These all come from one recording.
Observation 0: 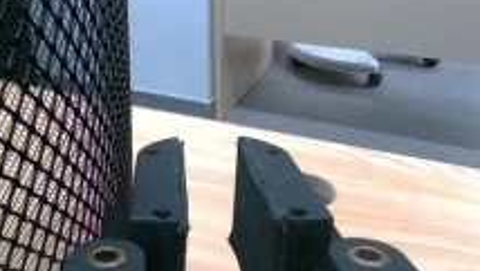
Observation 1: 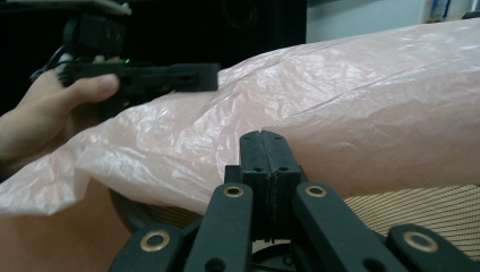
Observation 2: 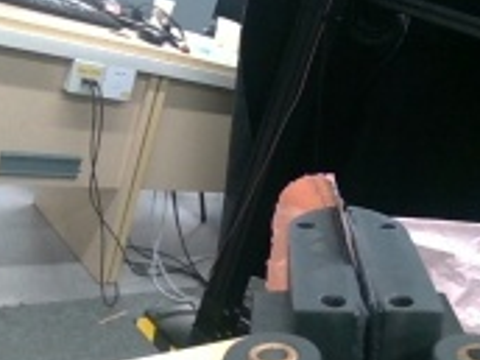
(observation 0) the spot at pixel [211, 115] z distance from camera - 6 ft.
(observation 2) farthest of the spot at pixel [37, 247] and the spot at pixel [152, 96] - The spot at pixel [37, 247].
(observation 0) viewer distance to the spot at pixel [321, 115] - 6 ft.
